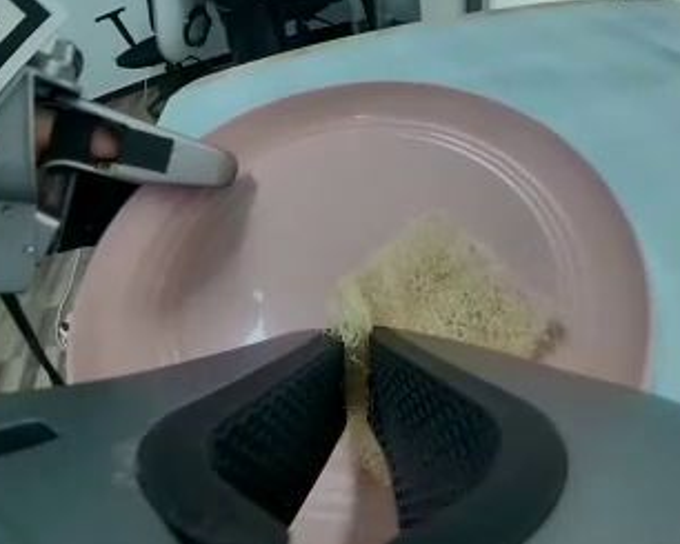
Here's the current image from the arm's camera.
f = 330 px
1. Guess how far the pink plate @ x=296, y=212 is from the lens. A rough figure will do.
The range from the camera to the pink plate @ x=296, y=212 is 8 inches.
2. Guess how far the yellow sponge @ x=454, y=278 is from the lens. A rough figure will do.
The range from the camera to the yellow sponge @ x=454, y=278 is 6 inches.
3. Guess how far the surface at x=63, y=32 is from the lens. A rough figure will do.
The range from the camera to the surface at x=63, y=32 is 67 inches.
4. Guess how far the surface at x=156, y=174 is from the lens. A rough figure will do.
The range from the camera to the surface at x=156, y=174 is 6 inches.
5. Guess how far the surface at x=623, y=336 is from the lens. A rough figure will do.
The range from the camera to the surface at x=623, y=336 is 4 inches.
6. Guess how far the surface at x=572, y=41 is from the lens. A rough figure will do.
The range from the camera to the surface at x=572, y=41 is 10 inches.
